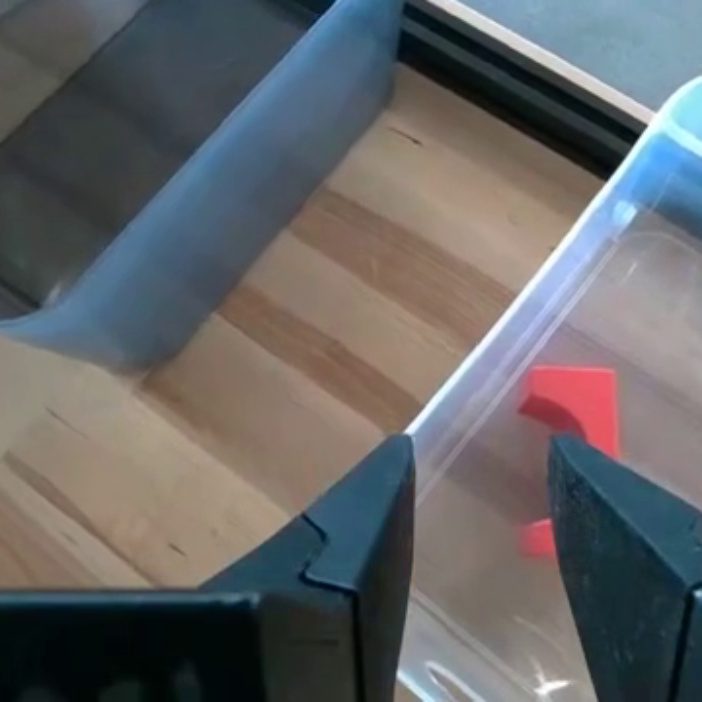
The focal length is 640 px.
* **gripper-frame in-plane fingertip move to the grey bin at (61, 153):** left: 166 millimeters; up: 42 millimeters
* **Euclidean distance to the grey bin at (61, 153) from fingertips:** 252 millimeters
